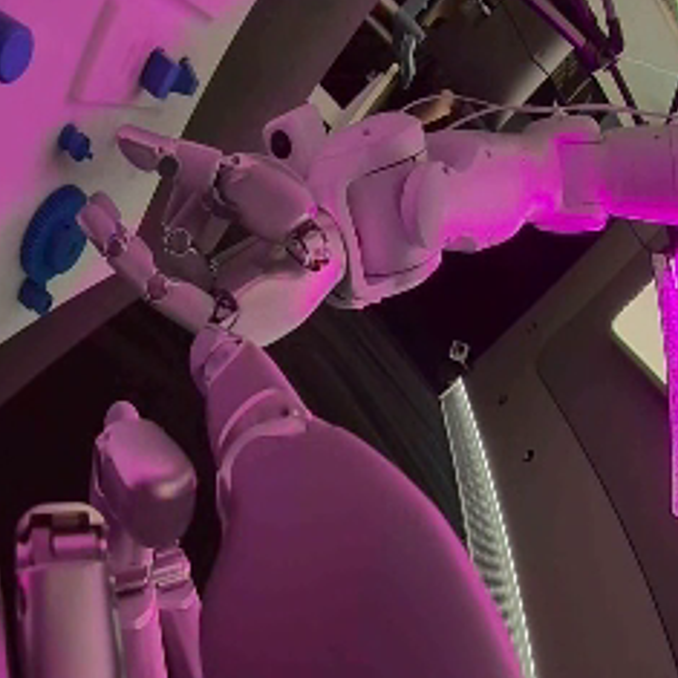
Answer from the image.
Estimate, in the real 3D scene, the distance from the spot located at (x=56, y=232) to the surface at (x=206, y=76). [inches] Reply in plain English.
Answer: The segment joining the spot located at (x=56, y=232) and the surface at (x=206, y=76) has a length of 7.0 inches.
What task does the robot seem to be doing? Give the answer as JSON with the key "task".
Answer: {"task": "reaching toward small parts on a table, perhaps to pick them up"}
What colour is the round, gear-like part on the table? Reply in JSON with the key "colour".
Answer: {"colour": "blue"}
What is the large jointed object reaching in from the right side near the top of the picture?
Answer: A robot arm and hand
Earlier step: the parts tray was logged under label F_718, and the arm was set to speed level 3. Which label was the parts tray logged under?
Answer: The parts tray was logged under label F_718.
